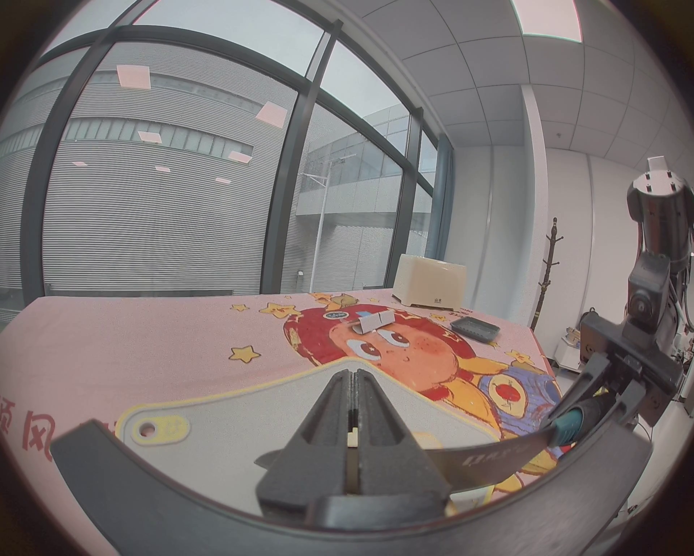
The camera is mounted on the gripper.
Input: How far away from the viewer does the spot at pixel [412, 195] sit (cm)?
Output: 208.4 cm from the camera.
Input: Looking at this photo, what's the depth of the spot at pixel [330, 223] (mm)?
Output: I'd estimate 1424 mm.
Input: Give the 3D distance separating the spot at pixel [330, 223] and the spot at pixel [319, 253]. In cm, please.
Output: Around 25.0 cm, point to point.
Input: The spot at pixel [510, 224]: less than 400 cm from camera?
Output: Yes
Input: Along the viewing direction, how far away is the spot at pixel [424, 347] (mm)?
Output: Approximately 300 mm.
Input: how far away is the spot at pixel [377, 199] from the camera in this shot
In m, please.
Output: Roughly 1.770 m from the viewpoint.
